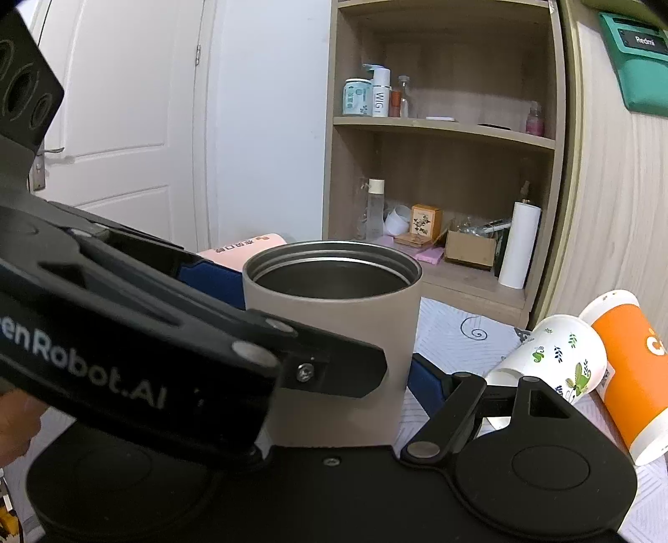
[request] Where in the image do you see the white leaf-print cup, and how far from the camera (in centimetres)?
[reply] (555,355), 15.1 cm
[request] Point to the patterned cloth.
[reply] (459,330)
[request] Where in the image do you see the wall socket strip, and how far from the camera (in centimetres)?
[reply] I can't see the wall socket strip here.
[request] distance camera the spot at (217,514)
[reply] 3.9 cm.
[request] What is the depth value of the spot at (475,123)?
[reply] 67.6 cm.
